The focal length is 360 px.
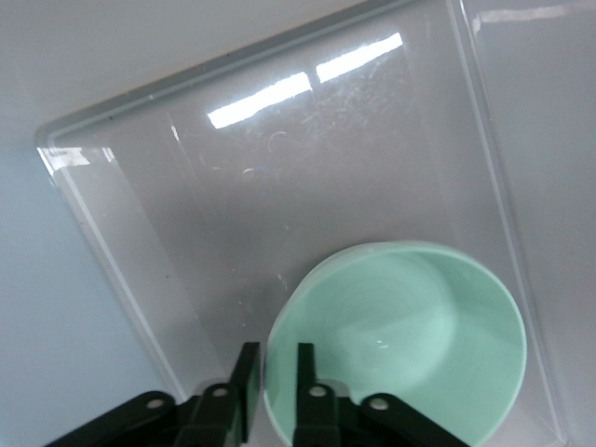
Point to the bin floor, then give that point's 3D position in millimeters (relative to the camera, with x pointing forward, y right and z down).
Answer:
(279, 185), at (182, -11, -21)

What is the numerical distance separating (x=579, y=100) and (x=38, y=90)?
26.8cm

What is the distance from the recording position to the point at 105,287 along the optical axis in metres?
0.18

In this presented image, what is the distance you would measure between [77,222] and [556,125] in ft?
0.82

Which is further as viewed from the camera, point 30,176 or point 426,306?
point 426,306

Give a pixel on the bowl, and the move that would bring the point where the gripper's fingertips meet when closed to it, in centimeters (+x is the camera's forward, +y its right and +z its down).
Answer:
[410, 335], offset (3.5, 7.1, -0.2)

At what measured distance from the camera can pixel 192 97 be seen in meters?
0.17

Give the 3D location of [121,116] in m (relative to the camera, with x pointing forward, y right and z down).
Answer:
(0.169, -0.084, -0.052)

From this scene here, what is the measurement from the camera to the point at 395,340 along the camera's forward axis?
0.657ft

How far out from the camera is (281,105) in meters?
0.17

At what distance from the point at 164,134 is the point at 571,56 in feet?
0.68

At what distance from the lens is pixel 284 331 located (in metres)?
0.18

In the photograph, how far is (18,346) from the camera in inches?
7.12

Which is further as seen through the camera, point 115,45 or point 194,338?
point 194,338

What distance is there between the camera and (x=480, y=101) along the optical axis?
18.2 centimetres

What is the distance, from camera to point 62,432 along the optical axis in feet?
0.64

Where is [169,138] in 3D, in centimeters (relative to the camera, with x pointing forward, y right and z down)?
(17.3, -6.3, -4.3)

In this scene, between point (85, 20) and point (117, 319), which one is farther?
point (117, 319)

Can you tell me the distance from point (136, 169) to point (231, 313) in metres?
0.09
